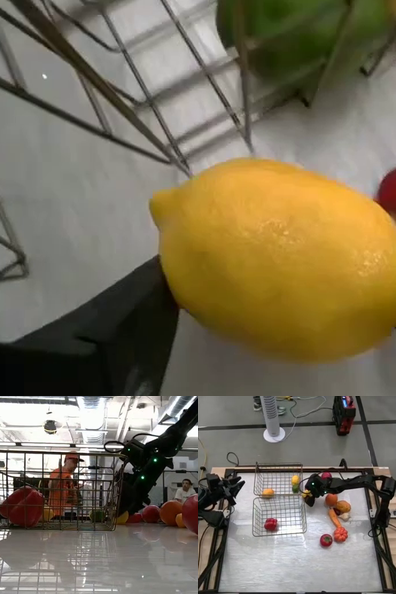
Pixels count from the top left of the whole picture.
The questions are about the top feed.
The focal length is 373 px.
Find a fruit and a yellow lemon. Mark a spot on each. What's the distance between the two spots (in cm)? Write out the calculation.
Fruit: pixel (184, 297), depth ≈ 8.6 cm
Yellow lemon: pixel (281, 255), depth ≈ 8.0 cm
Difference across the image ≈ 2.4 cm
Depth difference = 8.6 − 8.0 = 0.6 cm
Total distance = √(difference across the image² + depth difference²) = √(2.4² + 0.6²) = 2.5 cm
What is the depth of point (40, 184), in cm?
14.9
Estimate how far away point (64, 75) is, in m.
0.161
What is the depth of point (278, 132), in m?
0.147
